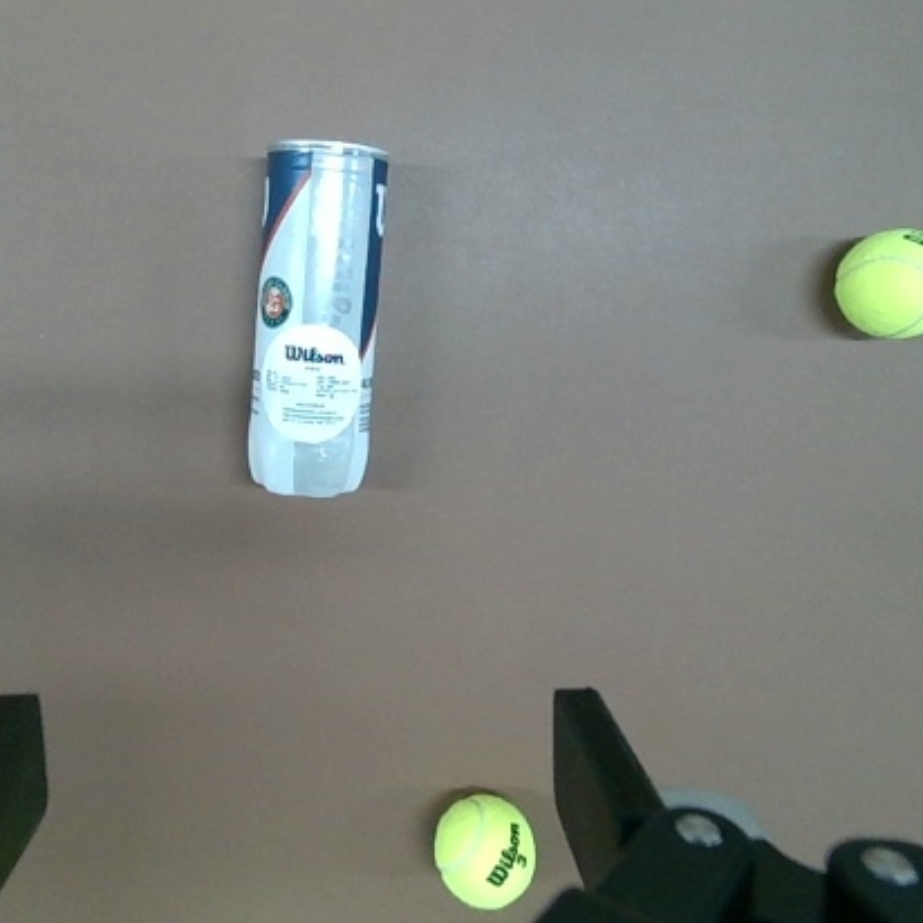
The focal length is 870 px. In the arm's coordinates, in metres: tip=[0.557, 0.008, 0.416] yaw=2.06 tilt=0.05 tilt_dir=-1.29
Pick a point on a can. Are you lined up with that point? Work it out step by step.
Can: at (319, 314)
Spot straight below the gripper: (362, 422)
Offset right in the image: about -0.025 m
Offset up in the image: about 0.066 m
Image right, in the arm's axes = (cos(yaw), sin(yaw)) = (cos(2.06), sin(2.06)) = (-0.470, 0.883)
Image up, in the arm's axes = (-sin(yaw), cos(yaw)) = (-0.883, -0.470)
Move = offset right * image right + offset up * image up = -0.025 * (-0.470, 0.883) + 0.066 * (-0.883, -0.470) = (-0.047, -0.053) m
New position = tip + move = (0.557, 0.008) + (-0.047, -0.053) = (0.510, -0.045) m
Length of the move = sqrt((-0.047)^2 + (-0.053)^2) = 0.071 m
Lined up (within 0.02 m)? 0.071 >= 0.02, so no
